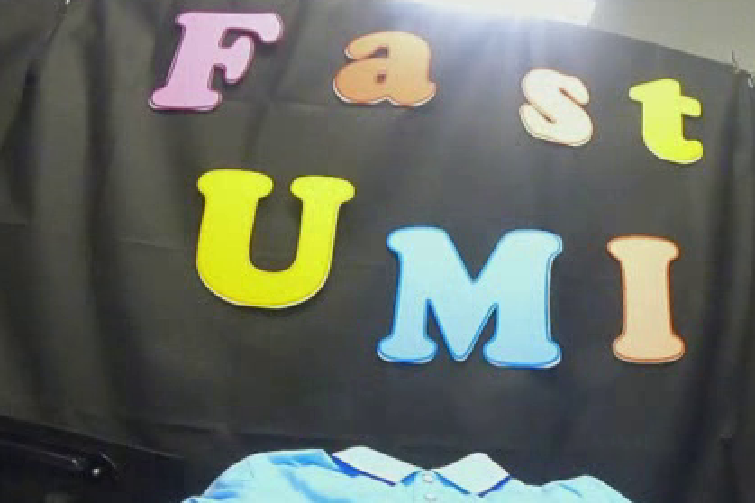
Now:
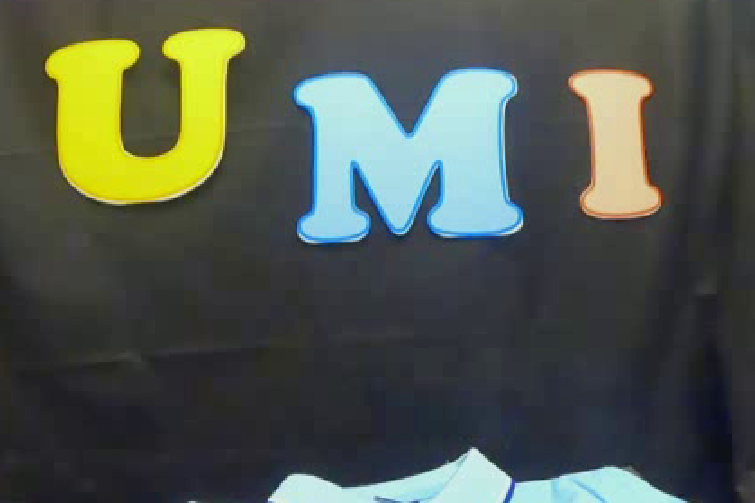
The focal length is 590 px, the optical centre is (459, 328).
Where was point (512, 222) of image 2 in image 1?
[552, 358]
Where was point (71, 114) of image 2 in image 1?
[212, 226]
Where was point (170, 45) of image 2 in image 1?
[296, 185]
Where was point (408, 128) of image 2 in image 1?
[473, 276]
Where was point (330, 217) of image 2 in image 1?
[405, 341]
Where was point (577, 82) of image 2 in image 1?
[614, 245]
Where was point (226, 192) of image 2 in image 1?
[325, 311]
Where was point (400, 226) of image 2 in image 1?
[461, 353]
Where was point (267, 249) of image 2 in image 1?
[351, 361]
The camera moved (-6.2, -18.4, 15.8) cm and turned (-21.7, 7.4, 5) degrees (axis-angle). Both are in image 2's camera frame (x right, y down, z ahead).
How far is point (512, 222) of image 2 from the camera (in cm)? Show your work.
Same point in image 1: (552, 358)
Lens distortion: too large to triangulate
Depth ≈ 96.8 cm
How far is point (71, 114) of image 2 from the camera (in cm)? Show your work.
Same point in image 1: (212, 226)
Lens distortion: too large to triangulate
Depth ≈ 73.2 cm
